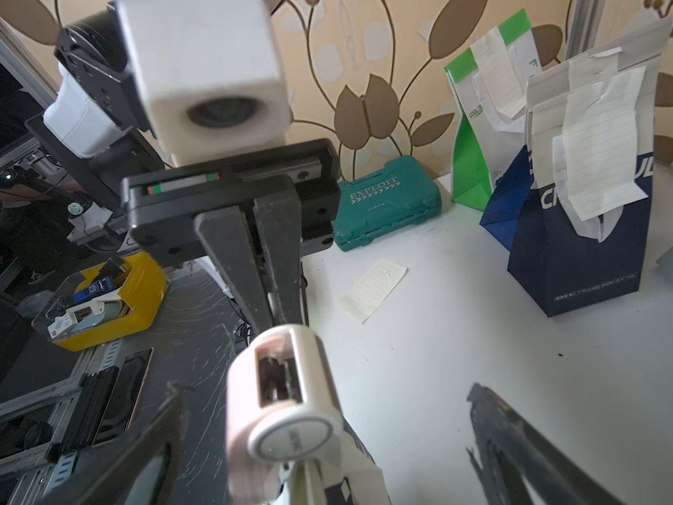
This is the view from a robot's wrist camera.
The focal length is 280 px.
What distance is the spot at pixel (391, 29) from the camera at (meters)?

Approx. 0.545 metres.

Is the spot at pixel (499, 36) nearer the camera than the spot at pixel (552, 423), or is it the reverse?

The spot at pixel (552, 423).

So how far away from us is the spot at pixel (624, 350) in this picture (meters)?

Approx. 0.377 metres.

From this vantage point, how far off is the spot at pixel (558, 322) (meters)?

Approx. 0.419 metres.

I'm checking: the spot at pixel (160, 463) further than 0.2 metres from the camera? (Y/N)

N.

